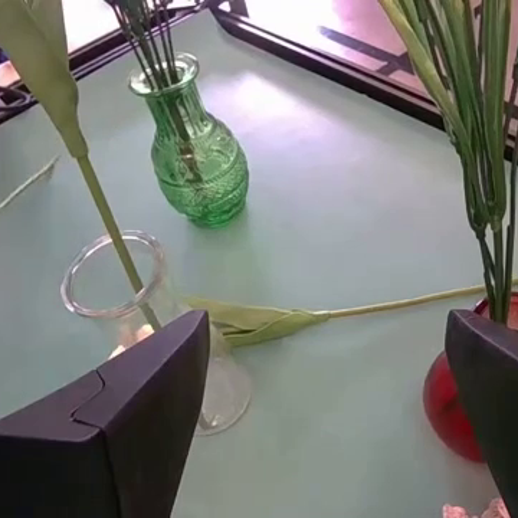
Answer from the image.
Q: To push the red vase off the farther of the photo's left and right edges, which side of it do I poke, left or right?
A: right
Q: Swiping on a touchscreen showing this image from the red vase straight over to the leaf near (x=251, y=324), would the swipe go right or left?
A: left
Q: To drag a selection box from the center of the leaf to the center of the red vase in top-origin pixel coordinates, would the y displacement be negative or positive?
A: positive
